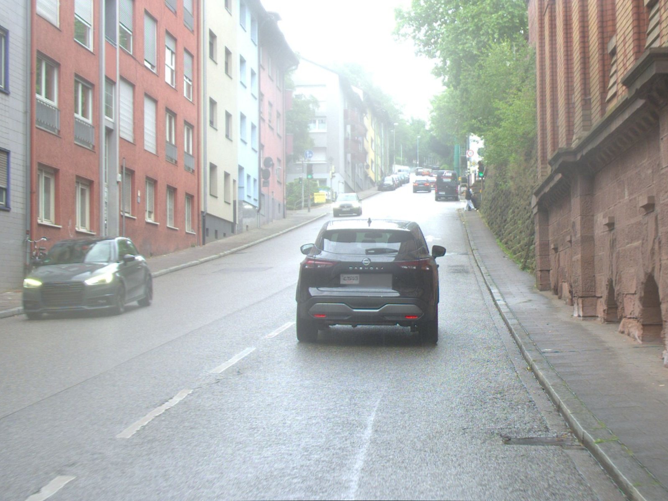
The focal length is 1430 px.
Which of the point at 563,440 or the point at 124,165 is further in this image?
the point at 124,165

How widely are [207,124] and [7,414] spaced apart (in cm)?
4509

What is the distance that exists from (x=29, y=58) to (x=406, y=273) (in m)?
18.3

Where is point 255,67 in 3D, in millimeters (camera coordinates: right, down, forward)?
(-3831, -8834, 69681)

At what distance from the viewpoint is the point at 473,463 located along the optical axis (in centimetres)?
941

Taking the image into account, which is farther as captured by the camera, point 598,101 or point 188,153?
point 188,153

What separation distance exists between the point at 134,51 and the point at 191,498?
121 feet

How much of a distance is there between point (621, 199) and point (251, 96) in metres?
48.7

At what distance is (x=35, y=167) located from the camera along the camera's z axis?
33571mm

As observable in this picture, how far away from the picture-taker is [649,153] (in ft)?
54.8

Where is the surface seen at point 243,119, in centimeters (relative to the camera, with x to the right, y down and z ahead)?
(-410, -591, 6479)

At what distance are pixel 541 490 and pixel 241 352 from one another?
8849 mm

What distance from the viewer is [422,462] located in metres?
9.46

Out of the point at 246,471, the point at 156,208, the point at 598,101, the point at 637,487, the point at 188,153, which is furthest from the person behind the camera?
the point at 188,153

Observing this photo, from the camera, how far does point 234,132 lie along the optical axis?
61703 millimetres

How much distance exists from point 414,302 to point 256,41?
174ft

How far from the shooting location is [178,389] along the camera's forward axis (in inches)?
531

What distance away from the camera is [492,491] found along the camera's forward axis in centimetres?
856

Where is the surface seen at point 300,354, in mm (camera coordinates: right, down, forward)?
(-394, 1220, 16846)

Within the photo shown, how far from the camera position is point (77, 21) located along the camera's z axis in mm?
37387

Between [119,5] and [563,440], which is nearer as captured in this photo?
[563,440]

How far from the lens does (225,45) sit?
200ft

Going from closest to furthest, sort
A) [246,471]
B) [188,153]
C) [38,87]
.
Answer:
[246,471]
[38,87]
[188,153]
